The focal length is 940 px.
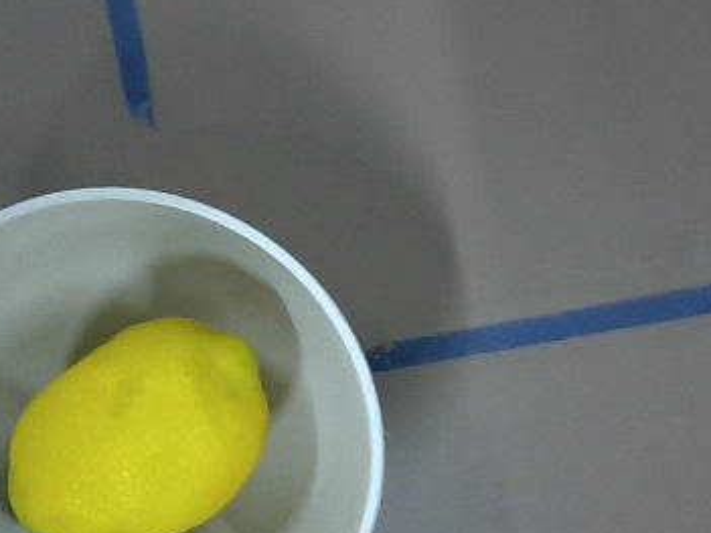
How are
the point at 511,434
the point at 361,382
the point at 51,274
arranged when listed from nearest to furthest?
the point at 361,382 → the point at 51,274 → the point at 511,434

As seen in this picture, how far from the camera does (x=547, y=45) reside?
12.37 inches

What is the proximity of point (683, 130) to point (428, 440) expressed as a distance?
0.14m

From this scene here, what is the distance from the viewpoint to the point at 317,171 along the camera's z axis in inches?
12.69

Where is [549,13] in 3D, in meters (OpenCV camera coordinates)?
(0.064, -0.084, 0.312)

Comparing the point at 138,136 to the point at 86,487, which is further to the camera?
the point at 138,136

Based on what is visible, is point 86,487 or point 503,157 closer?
point 86,487

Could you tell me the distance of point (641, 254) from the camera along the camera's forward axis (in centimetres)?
32.4

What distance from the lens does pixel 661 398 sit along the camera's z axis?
0.33 meters

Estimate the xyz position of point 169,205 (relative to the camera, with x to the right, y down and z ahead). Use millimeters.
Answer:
(-51, -17, 255)

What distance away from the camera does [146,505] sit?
276 mm

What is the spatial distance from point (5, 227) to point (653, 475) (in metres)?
0.23

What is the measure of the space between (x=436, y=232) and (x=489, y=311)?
33mm

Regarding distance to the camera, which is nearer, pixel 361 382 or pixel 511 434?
pixel 361 382

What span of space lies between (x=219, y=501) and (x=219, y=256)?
0.08m

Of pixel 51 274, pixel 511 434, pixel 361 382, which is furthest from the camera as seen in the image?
pixel 511 434

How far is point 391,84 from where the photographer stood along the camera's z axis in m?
0.32

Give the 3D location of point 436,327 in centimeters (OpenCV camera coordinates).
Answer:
(2.8, 2.1, 33.0)

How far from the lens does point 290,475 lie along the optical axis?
1.086 feet

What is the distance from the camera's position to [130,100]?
32.0 cm

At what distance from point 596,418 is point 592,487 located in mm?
25

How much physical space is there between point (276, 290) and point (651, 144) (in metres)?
0.14

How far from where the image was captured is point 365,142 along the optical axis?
0.32 metres
